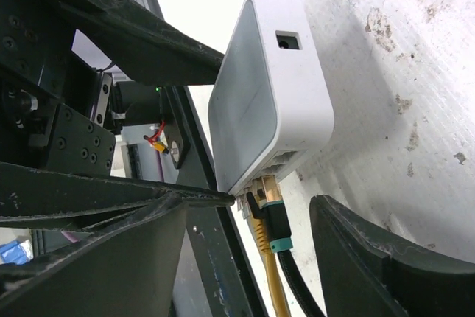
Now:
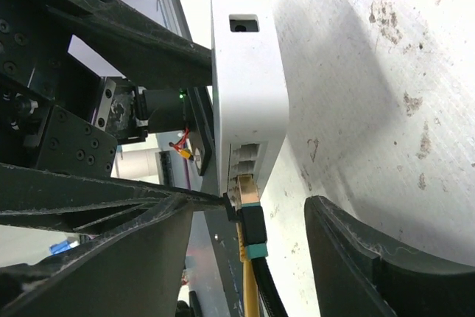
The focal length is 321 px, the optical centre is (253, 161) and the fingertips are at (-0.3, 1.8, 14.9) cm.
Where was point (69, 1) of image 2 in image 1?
out of view
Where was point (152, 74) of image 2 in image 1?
[155, 71]
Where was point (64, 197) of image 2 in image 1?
[88, 199]
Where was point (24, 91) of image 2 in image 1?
[32, 89]
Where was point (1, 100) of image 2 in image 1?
[7, 98]
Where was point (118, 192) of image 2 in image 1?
[138, 192]
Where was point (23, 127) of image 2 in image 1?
[27, 125]
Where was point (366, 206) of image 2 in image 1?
[358, 194]
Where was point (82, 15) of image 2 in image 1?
[94, 13]
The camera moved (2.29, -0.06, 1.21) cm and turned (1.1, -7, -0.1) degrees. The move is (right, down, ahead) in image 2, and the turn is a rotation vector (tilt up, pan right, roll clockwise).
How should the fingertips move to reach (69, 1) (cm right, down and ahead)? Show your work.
Match in image 1: out of view, so can't triangulate
Depth ≈ 14.4 cm
Right of the camera ≈ -8.4 cm
Down from the camera ≈ -7.3 cm
Offset = (right, down, depth) - fingertips = (-8.4, -7.3, 14.4) - (-0.3, 1.8, 14.9) = (-8.1, -9.1, -0.5) cm
Between the fingers? no
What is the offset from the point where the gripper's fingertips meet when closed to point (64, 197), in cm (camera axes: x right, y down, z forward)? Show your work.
Match in image 1: (88, 199)
Lens distortion: small
Corrected for the turn = (88, 199) rotated by (-1.1, 7, 0.1) degrees = (134, 203)
Disparity in x = 134 - 64 = 70 px
Pixels from centre = 134 - 253 = -119 px
Depth = (focal length × move right - pixels from centre × move ahead) / disparity = (321 × 2.29 - (-119) × 1.21) / 70 = (735.09 - (-143.99)) / 70 = 879.08 / 70 = 12.6 cm
Right of the camera = (x - centre x) × depth / focal length = (64 - 253) × 12.6 / 321 = -7.4 cm
Down from the camera = (y - centre y) × depth / focal length = (197 - 161) × 12.6 / 321 = 1.4 cm
Offset = (right, down, depth) - fingertips = (-7.4, 1.4, 12.6) - (-0.3, 1.8, 14.9) = (-7.1, -0.4, -2.3) cm
Between the fingers? no
